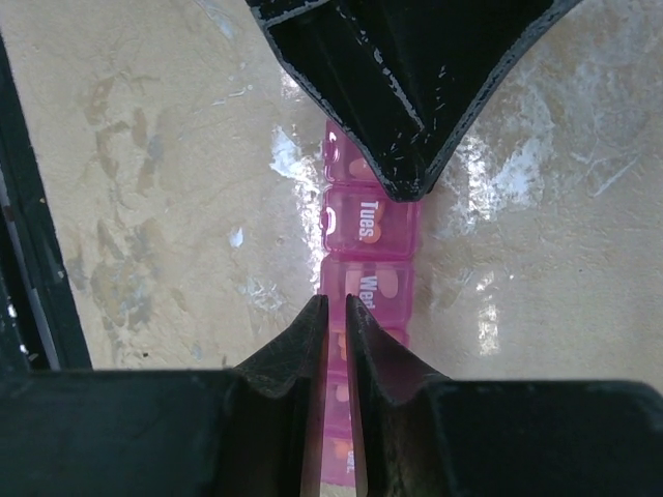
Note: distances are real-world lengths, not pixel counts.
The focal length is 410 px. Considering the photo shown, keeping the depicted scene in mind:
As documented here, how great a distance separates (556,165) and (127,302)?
22.4 centimetres

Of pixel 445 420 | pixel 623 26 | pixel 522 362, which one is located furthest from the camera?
pixel 522 362

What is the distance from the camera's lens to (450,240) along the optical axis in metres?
0.183

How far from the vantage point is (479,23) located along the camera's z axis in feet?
0.300

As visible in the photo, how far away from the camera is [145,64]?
194 mm

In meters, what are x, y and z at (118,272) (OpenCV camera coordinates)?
(-0.121, 0.010, 0.221)

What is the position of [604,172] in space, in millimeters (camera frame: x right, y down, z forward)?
(108, -34, 165)

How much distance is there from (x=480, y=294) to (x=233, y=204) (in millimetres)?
124

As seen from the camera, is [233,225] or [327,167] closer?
[327,167]

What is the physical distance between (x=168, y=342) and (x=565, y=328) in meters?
0.201

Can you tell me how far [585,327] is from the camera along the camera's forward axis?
0.179 m

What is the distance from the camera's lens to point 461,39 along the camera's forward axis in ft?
0.314

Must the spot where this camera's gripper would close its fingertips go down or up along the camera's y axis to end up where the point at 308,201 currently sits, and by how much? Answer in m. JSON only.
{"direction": "up", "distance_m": 0.043}

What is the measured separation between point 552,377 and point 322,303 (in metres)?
0.103

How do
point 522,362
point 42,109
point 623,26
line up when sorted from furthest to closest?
1. point 42,109
2. point 522,362
3. point 623,26

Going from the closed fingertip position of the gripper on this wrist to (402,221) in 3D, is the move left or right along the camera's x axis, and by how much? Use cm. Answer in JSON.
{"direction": "right", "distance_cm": 2.6}

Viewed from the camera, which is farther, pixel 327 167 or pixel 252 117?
pixel 252 117

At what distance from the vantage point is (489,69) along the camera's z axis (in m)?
0.097

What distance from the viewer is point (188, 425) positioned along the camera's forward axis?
3.2 cm

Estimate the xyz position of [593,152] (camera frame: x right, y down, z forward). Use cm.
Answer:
(10.3, -4.2, 16.4)

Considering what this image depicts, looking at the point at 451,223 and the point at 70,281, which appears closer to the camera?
the point at 451,223

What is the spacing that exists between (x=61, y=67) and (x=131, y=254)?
0.325ft

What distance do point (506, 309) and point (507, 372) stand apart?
1.22 inches

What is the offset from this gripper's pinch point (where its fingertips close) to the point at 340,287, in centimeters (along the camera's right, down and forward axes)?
(0.2, -0.4, 2.1)

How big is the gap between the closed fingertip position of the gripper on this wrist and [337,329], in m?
0.029

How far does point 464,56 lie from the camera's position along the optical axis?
98 millimetres

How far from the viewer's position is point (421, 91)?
0.357ft
